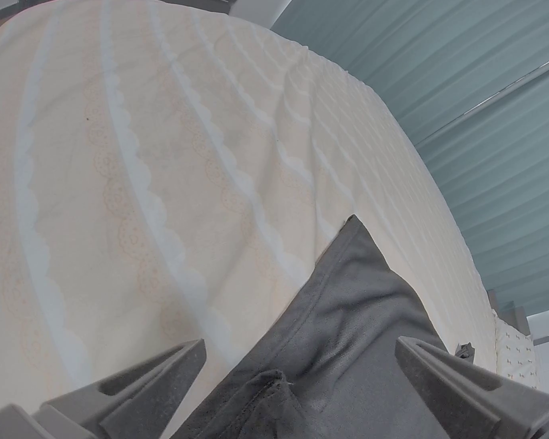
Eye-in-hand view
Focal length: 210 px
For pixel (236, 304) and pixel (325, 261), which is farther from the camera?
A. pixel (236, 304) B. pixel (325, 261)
B.
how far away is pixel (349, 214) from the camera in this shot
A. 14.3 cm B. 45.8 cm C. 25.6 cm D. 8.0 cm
C.
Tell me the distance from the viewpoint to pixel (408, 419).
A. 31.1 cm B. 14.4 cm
B.
